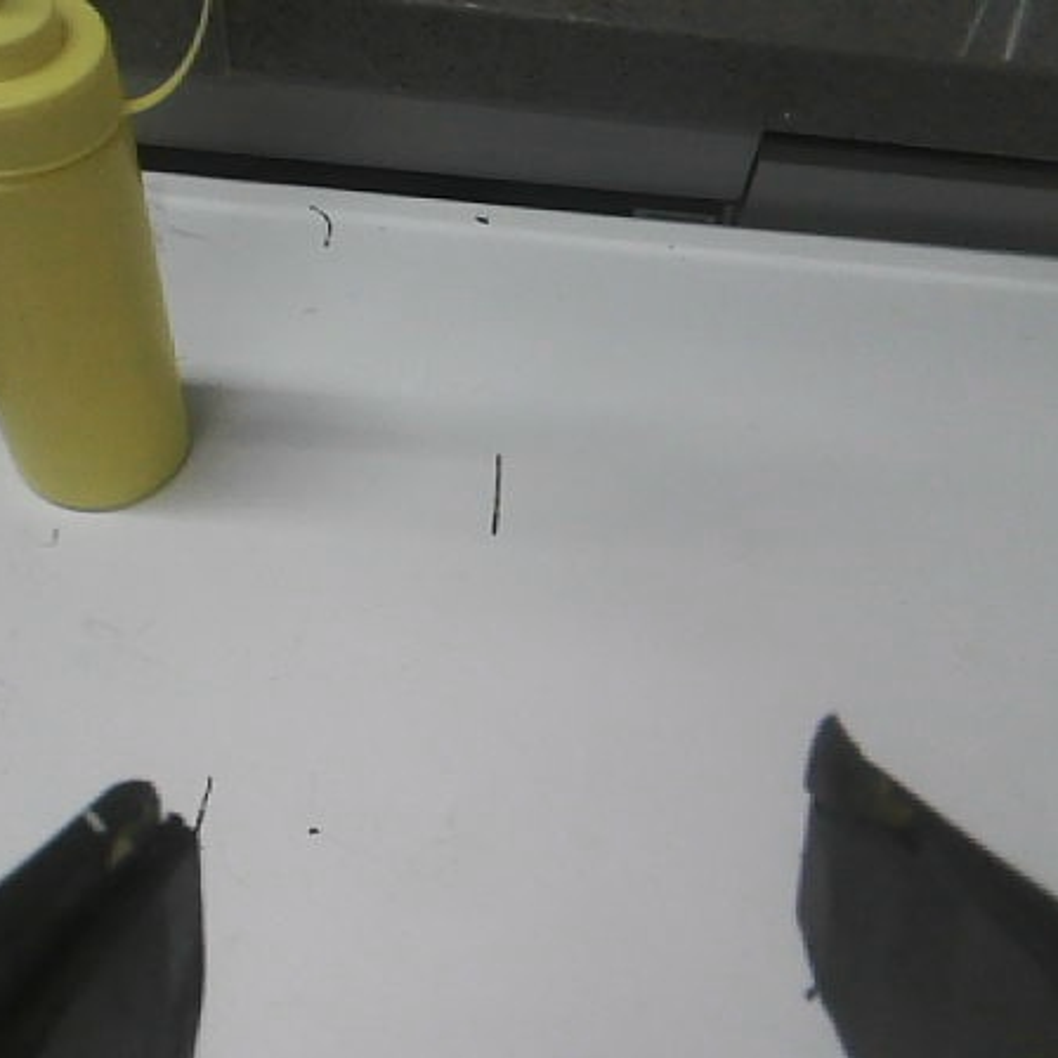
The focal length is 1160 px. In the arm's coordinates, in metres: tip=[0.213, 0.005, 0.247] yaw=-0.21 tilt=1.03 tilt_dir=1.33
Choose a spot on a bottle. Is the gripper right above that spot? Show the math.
Bottle: pixel (53, 310)
Going straight down, the gripper lands: below the picture
Offset right in the picture ≈ -0.117 m
Offset up in the picture ≈ 0.210 m
Picture right, in the arm's axes = (cos(yaw), sin(yaw)) = (cos(-0.21), sin(-0.21)) = (0.978, -0.208)
Picture up, in the arm's axes = (-sin(yaw), cos(yaw)) = (0.208, 0.978)
Move = offset right · picture right + offset up · picture up = -0.117 · (0.978, -0.208) + 0.210 · (0.208, 0.978) = (-0.071, 0.230) m
New position = tip + move = (0.213, 0.005) + (-0.071, 0.230) = (0.142, 0.235) m
Distance to move = √((-0.071)² + 0.230²) = 0.241 m
Lined up (within 0.02 m)? 0.241 ≥ 0.02, so no
